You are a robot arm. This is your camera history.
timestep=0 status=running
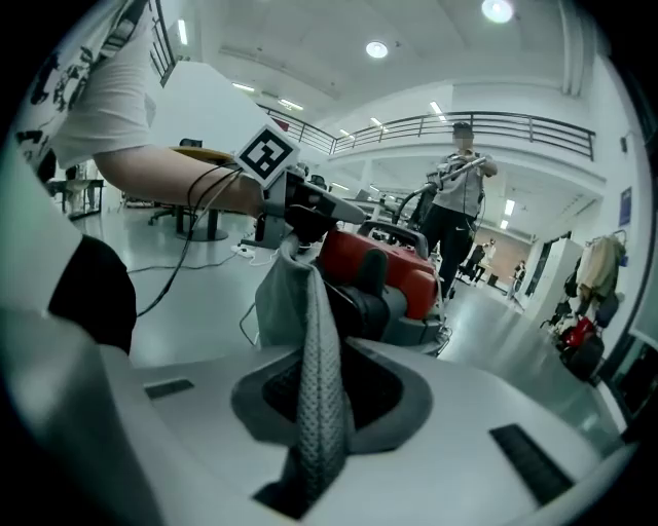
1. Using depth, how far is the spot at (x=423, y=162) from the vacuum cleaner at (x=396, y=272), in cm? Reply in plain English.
Just about 435.8 cm.
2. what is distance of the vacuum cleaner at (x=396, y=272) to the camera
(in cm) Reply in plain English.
The vacuum cleaner at (x=396, y=272) sits about 20.2 cm away.
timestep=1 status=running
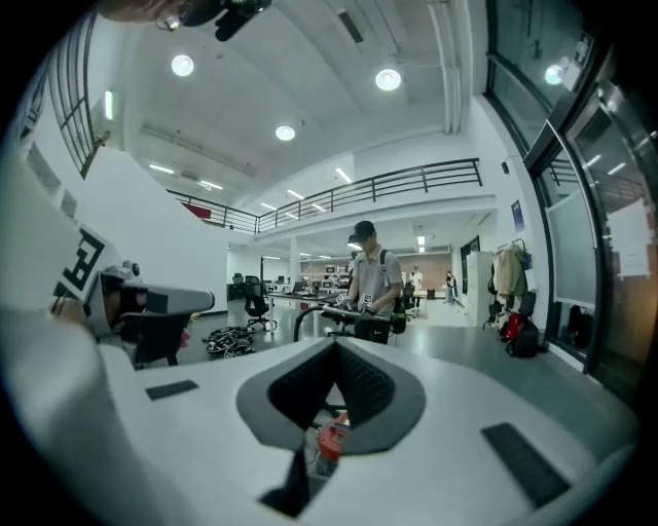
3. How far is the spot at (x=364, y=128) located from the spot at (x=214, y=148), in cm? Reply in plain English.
Around 573.6 cm.
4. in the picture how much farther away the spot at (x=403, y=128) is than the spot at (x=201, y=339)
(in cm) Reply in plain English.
I'd say 134.7 cm.
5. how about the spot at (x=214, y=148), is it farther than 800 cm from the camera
Nope
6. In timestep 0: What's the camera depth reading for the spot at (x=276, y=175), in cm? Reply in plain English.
That's 18.2 cm.
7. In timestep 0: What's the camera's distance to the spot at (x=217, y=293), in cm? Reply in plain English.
It's about 64.7 cm away.
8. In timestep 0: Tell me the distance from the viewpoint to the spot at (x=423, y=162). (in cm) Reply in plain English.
Approximately 311.3 cm.
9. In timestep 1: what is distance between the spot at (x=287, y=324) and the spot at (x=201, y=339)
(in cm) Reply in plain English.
roughly 182.0 cm
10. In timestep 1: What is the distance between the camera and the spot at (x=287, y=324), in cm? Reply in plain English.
Depth: 336.5 cm.
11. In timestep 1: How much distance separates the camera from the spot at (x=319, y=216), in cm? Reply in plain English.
Approximately 432.9 cm.
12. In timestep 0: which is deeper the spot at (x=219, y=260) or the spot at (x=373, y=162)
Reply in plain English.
I'd go with the spot at (x=373, y=162).
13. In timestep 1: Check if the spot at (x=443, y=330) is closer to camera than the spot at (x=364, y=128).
Yep
